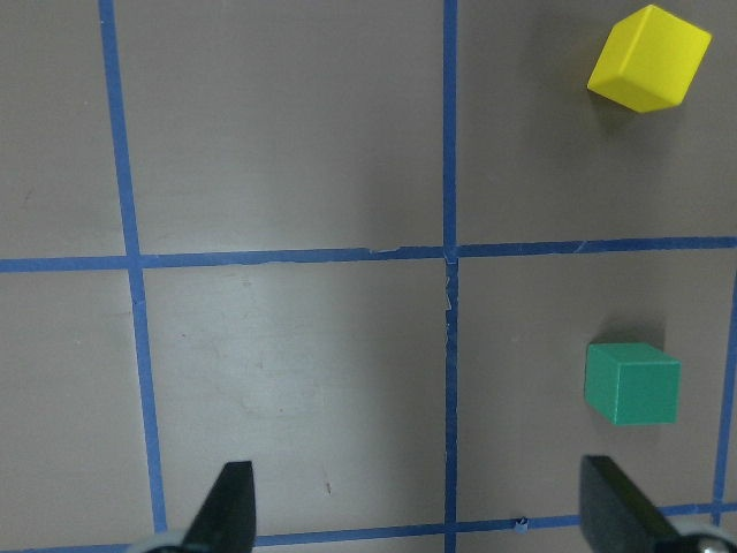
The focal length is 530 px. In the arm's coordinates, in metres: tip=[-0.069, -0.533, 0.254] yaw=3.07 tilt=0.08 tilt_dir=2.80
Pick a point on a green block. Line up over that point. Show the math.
Green block: pixel (632, 381)
Spot straight below the gripper: (364, 307)
Error right in the picture ~ 0.194 m
Error up in the picture ~ -0.054 m
Picture right, in the arm's axes = (cos(yaw), sin(yaw)) = (cos(3.07), sin(3.07)) = (-0.997, 0.072)
Picture up, in the arm's axes = (-sin(yaw), cos(yaw)) = (-0.072, -0.997)
Move = error right * picture right + error up * picture up = 0.194 * (-0.997, 0.072) + (-0.054) * (-0.072, -0.997) = (-0.190, 0.068) m
Goal = tip + move = (-0.069, -0.533) + (-0.190, 0.068) = (-0.259, -0.465) m
Distance to move = sqrt((-0.190)**2 + 0.068**2) = 0.202 m
Already lined up (within 0.02 m)? 0.202 >= 0.02, so no
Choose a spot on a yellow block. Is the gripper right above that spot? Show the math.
Yellow block: pixel (648, 55)
Spot straight below the gripper: (364, 307)
Error right in the picture ~ 0.190 m
Error up in the picture ~ 0.173 m
Picture right, in the arm's axes = (cos(yaw), sin(yaw)) = (cos(3.07), sin(3.07)) = (-0.997, 0.072)
Picture up, in the arm's axes = (-sin(yaw), cos(yaw)) = (-0.072, -0.997)
Move = error right * picture right + error up * picture up = 0.190 * (-0.997, 0.072) + 0.173 * (-0.072, -0.997) = (-0.202, -0.159) m
Goal = tip + move = (-0.069, -0.533) + (-0.202, -0.159) = (-0.271, -0.692) m
Distance to move = sqrt((-0.202)**2 + (-0.159)**2) = 0.257 m
Lined up (within 0.02 m)? 0.257 >= 0.02, so no
